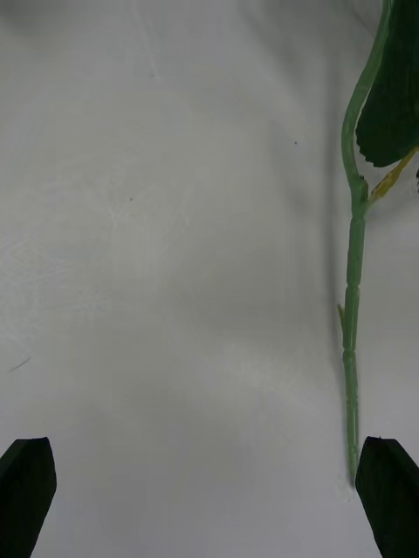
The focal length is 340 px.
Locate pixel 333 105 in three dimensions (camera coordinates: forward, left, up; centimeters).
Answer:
(13.3, -5.0, 6.9)

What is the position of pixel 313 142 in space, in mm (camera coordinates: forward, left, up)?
(138, -43, 56)

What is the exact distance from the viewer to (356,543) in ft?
0.69

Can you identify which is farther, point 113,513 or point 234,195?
point 113,513

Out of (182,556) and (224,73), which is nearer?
(224,73)

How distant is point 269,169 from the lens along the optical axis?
142 mm

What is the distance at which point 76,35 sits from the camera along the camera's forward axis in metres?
0.13

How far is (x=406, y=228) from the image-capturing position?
147mm

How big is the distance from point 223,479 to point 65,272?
0.15 metres

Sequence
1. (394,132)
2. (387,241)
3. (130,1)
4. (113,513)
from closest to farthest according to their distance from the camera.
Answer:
(394,132) < (130,1) < (387,241) < (113,513)

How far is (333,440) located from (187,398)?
84mm

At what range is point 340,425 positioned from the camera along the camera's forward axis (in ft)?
0.60

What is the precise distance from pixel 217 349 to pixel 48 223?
0.10m

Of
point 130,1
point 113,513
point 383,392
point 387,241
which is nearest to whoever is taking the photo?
point 130,1

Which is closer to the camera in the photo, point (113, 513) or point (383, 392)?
point (383, 392)

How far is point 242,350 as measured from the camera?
17.1 centimetres

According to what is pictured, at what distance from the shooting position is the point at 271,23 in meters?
0.13

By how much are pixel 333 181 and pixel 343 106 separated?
29 mm

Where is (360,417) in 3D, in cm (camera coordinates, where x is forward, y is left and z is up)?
(18.1, -8.2, -7.4)

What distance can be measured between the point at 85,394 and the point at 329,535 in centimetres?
17.4

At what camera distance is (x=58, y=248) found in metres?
0.16

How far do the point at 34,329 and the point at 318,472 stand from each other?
0.17 meters

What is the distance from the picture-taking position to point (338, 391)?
176 mm
